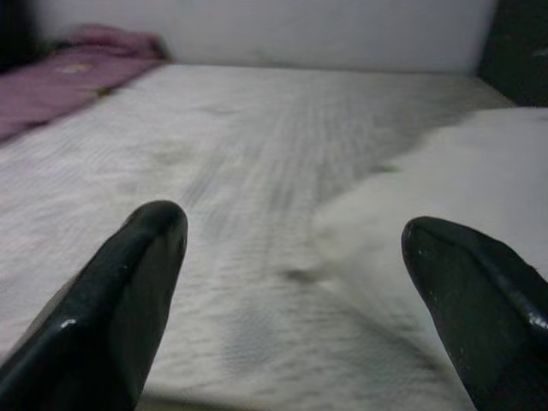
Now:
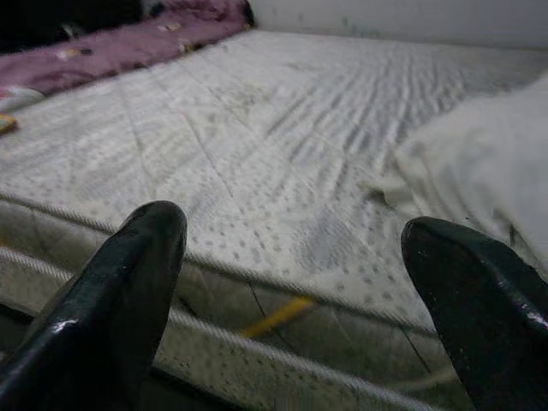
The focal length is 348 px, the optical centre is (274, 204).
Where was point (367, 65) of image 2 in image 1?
[285, 102]
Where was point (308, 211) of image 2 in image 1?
[236, 300]
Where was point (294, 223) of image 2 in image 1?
[223, 319]
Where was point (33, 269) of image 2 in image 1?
out of view
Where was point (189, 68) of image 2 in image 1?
[103, 120]
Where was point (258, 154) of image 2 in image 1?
hidden
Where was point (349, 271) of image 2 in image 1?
[280, 370]
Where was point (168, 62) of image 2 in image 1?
[79, 113]
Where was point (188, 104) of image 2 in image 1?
[105, 172]
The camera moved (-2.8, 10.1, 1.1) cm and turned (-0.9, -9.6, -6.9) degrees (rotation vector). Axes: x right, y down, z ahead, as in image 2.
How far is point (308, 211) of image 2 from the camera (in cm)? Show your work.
Match in image 1: (236, 300)
Lens distortion: small
Corrected for the turn = (236, 300) rotated by (0.9, 9.6, 6.9) degrees = (284, 292)
Shift in y = 292 − 211 = 81 px
Pixels from centre = 292 − 204 = 88 px
Depth = (focal length × move down − pixels from centre × move ahead) ÷ shift = (348 × 10.1 − 88 × 1.1) ÷ 81 = (3514.8 − 96.8) ÷ 81 = 3418 ÷ 81 = 42.2 cm
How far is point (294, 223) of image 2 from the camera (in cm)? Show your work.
Match in image 1: (223, 319)
Lens distortion: small
Corrected for the turn = (223, 319) rotated by (0.9, 9.6, 6.9) degrees = (269, 308)
Shift in y = 308 − 223 = 85 px
Pixels from centre = 308 − 204 = 104 px
Depth = (focal length × move down − pixels from centre × move ahead) ÷ shift = (348 × 10.1 − 104 × 1.1) ÷ 85 = (3514.8 − 114.4) ÷ 85 = 3400.4 ÷ 85 = 40.0 cm
